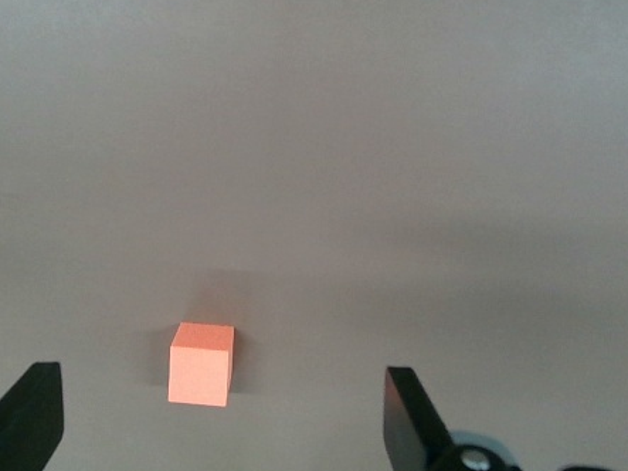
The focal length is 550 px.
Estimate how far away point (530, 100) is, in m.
0.56
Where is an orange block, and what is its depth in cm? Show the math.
Location: (202, 363)
Endpoints: (197, 405), (203, 323)
Apparent size = √((203 - 197)² + (405 - 323)²) = 82 px
True size ≈ 8.5 cm
Depth = focal length × true size / apparent size = 550 × 8.5 / 82 = 57.0 cm
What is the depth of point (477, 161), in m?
0.57
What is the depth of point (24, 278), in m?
0.61
